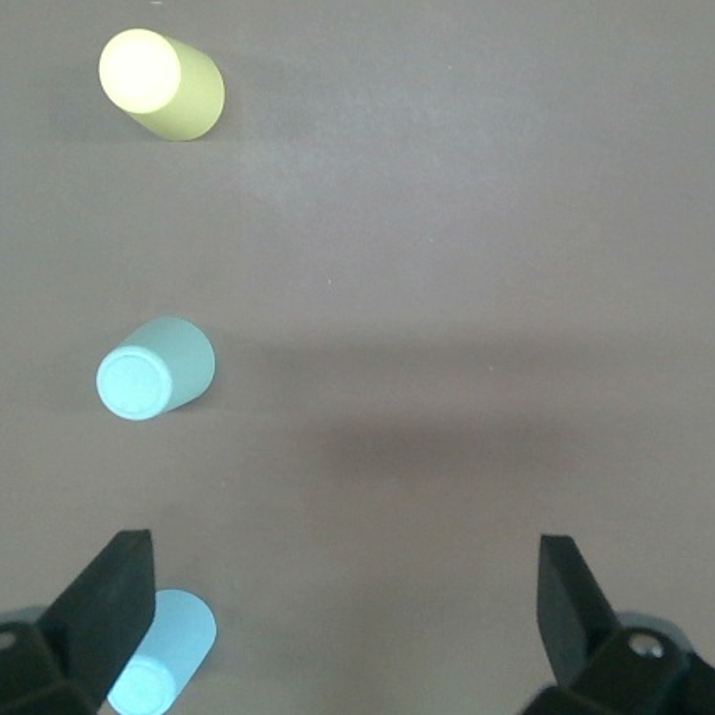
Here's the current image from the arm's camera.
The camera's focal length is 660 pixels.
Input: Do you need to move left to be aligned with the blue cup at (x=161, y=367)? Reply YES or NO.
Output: YES
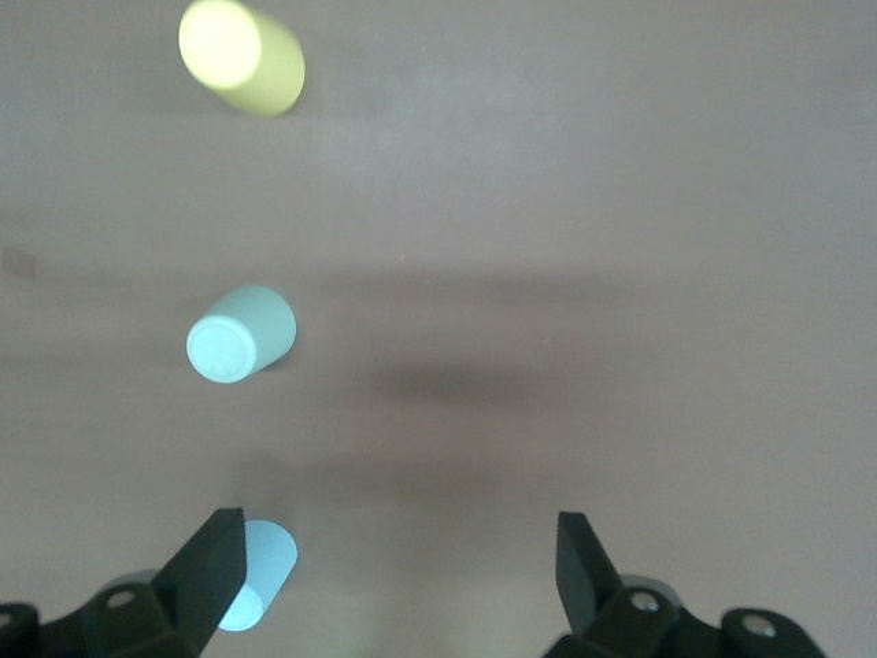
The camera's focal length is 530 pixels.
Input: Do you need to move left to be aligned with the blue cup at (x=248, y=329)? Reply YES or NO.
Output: YES
